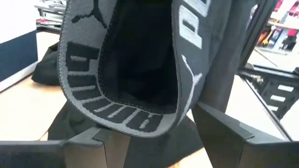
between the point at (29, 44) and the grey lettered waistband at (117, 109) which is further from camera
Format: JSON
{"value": "point at (29, 44)"}
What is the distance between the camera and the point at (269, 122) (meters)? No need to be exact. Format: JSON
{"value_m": 0.31}
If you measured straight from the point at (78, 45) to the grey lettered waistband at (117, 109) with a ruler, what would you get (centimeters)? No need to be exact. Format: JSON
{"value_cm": 4}
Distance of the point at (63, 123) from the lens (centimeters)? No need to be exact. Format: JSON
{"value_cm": 21}
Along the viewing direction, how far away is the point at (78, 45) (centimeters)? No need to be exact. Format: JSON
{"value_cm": 8}
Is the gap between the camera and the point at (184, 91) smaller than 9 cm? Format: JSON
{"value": true}
